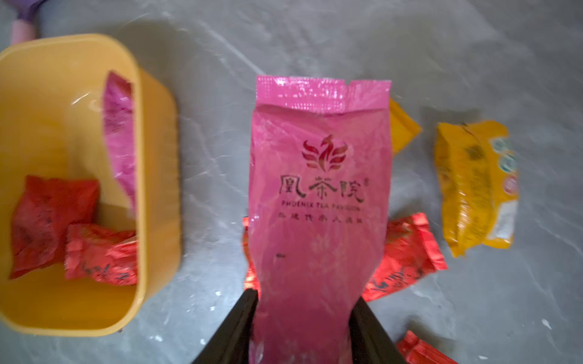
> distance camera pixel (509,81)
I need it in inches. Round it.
8 in.
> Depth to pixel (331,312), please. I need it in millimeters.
64 mm.
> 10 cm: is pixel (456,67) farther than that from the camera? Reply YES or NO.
YES.
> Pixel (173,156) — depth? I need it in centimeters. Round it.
22 cm.
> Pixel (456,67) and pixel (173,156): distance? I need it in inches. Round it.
12 in.
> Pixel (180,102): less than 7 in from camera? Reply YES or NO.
NO.
